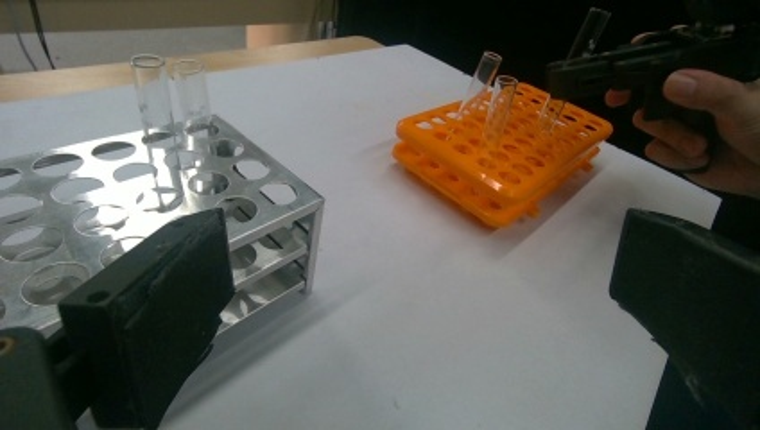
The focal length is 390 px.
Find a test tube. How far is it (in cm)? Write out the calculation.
Pixel: (189, 68)
Edge pixels: (186, 60), (197, 129)
Size in the image = sqrt((197 - 186)^2 + (129 - 60)^2) = 70 px
Real size: about 3.6 cm
Distance = focal length * real size / size in the image = 390 * 3.6 / 70 = 20.1 cm
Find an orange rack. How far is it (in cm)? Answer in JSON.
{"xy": [499, 174], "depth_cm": 30.5}
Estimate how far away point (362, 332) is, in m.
0.229
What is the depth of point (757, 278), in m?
0.062
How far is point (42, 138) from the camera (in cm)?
30.0
